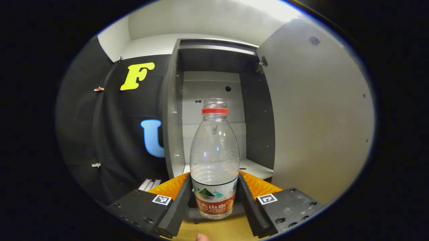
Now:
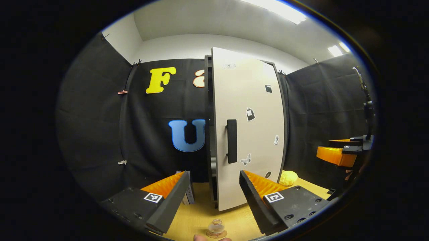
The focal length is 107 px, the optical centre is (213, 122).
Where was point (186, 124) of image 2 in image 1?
[160, 124]
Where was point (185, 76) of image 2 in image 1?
[162, 72]
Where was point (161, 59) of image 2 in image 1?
[141, 56]
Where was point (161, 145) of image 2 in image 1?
[133, 148]
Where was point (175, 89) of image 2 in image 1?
[151, 85]
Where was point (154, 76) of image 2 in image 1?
[131, 72]
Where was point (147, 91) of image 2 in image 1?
[122, 87]
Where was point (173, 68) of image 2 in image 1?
[152, 63]
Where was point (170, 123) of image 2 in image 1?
[142, 123]
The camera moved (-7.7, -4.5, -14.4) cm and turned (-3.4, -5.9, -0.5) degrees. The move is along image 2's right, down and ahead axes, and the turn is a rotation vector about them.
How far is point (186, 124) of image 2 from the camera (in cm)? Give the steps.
Match in image 1: (160, 124)
Lens distortion: too large to triangulate
Depth ≈ 83.2 cm
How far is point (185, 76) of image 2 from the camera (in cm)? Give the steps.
Match in image 1: (162, 72)
Lens distortion: too large to triangulate
Depth ≈ 87.3 cm
